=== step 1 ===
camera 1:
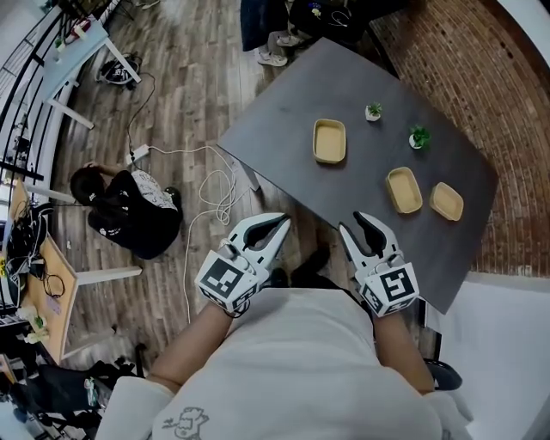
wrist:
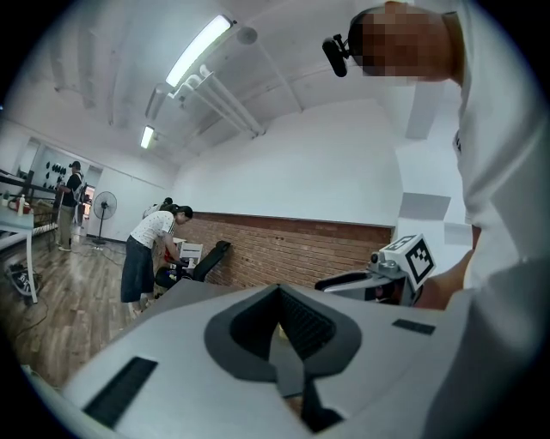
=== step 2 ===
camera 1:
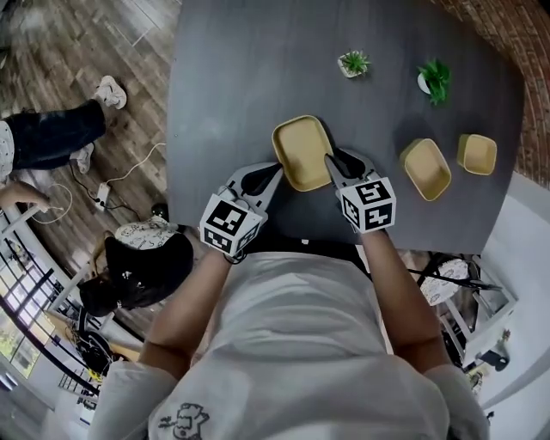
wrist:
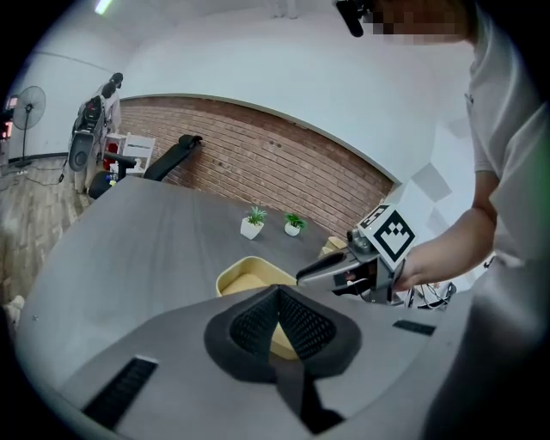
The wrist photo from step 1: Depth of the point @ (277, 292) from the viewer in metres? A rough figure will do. The distance from the camera to the point @ (277, 292) is 0.1 meters.
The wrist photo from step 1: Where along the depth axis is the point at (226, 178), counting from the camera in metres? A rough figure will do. The point at (226, 178) appears at a camera distance of 2.1 meters.
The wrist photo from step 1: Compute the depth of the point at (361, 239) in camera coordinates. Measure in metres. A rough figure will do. The z-distance from the camera to the point at (361, 239) is 1.1 meters.
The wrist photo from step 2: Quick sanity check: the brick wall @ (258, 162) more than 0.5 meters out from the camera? yes
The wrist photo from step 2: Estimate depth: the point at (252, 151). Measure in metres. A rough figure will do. Measured from the camera, the point at (252, 151) is 1.1 meters away.
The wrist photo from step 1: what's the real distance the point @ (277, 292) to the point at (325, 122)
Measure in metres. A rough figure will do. Going straight from the point @ (277, 292) to the point at (325, 122) covers 1.9 meters.
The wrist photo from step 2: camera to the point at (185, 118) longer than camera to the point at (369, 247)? yes
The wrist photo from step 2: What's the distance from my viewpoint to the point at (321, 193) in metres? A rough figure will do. The photo places the point at (321, 193) at a depth of 1.1 meters.
